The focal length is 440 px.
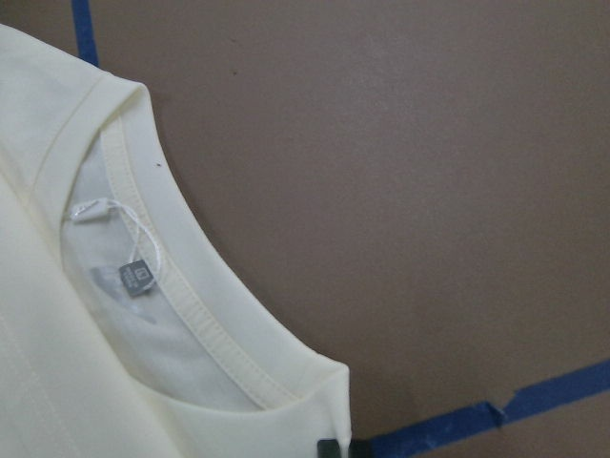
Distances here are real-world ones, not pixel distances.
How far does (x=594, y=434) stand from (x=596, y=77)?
0.159 m

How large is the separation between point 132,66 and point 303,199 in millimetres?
124

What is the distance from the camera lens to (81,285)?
19.8 centimetres

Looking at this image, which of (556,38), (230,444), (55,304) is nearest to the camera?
(230,444)

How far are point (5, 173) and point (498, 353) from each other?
0.803 ft

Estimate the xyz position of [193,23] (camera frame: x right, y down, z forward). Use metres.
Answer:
(-0.062, -0.113, 0.243)

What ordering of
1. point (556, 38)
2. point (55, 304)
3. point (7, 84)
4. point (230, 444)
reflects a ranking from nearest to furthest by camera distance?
point (230, 444) < point (55, 304) < point (556, 38) < point (7, 84)

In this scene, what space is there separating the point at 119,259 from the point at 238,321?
64 millimetres

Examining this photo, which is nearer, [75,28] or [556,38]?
[556,38]

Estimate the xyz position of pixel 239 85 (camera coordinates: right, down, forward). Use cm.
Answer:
(-3.4, -7.3, 22.7)

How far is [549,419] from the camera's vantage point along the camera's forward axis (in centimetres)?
16.1

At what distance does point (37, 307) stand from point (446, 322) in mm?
173

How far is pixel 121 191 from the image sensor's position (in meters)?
0.212

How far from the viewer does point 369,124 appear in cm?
21.2

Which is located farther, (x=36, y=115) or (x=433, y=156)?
(x=36, y=115)

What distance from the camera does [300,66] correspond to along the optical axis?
22.7cm

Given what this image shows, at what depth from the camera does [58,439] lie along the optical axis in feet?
0.560

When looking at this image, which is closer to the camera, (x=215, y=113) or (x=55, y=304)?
(x=55, y=304)

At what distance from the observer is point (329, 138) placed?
212 millimetres

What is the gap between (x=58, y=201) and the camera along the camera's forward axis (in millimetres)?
213

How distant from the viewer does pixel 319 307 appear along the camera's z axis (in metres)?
0.185

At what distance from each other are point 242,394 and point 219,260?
57 millimetres

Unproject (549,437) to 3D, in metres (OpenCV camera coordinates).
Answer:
(0.088, 0.076, 0.158)
